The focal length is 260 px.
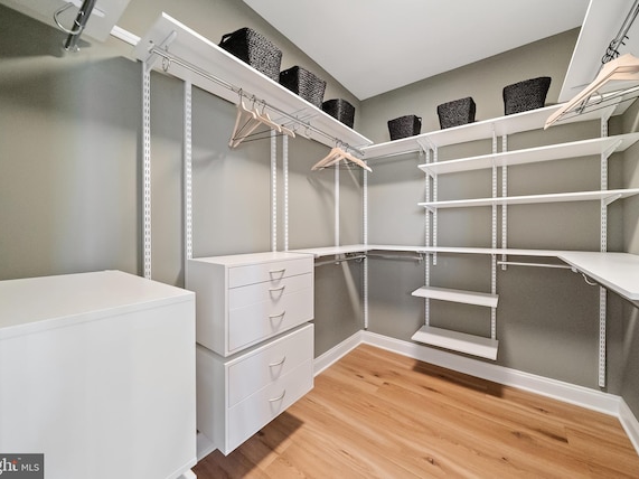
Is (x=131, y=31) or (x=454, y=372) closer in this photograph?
(x=131, y=31)

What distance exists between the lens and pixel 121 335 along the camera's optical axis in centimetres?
66

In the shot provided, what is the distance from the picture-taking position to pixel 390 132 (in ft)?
8.00

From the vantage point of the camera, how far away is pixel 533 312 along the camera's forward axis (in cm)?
195

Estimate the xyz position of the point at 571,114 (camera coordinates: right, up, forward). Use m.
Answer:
(1.64, 0.81, 1.64)

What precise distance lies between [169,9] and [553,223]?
9.14ft

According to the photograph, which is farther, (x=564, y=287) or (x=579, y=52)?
(x=564, y=287)

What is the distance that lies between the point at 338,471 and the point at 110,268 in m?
1.48

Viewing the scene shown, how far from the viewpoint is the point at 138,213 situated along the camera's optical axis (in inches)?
49.6

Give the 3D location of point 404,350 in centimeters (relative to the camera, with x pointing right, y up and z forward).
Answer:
(85, -110, 253)

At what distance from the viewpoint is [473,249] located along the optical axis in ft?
6.57

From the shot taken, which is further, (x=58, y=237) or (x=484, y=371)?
(x=484, y=371)

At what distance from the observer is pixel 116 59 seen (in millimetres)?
1201

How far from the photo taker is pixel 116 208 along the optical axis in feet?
3.93

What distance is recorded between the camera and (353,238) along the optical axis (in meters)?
2.75

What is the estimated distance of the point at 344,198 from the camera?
8.57ft

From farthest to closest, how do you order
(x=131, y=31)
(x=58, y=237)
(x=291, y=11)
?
1. (x=291, y=11)
2. (x=131, y=31)
3. (x=58, y=237)

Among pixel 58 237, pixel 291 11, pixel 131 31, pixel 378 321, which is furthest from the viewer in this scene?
pixel 378 321

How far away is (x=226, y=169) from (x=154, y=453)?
136cm

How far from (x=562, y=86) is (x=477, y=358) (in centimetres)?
213

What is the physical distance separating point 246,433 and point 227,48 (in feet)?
6.39

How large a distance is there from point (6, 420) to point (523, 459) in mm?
2076

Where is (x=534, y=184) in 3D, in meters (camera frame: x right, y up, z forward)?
(1.65, 0.42, 1.94)
